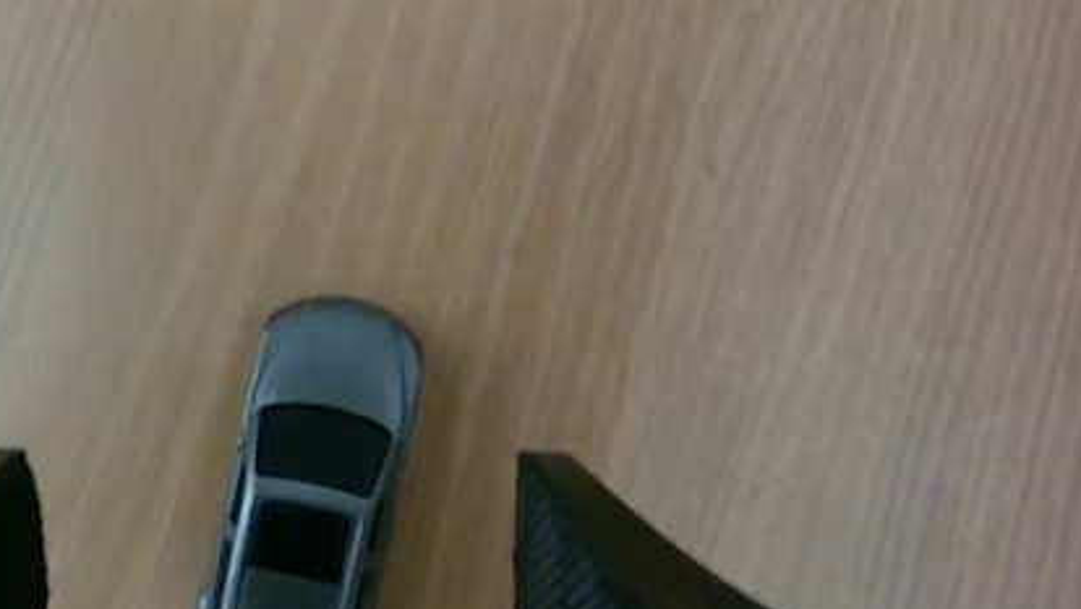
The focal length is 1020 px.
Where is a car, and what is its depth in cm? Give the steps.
Pixel: (288, 605)
Edge pixels: (227, 506), (388, 538)
Span in pixels = √((388 - 227)² + (538 - 506)²) = 164 px
Actual span ≈ 2.4 cm
Depth = focal length × actual span / span in pixels = 1020 × 2.4 / 164 = 14.9 cm
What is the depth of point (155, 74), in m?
0.179
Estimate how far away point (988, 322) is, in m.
0.166
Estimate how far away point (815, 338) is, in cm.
16.7
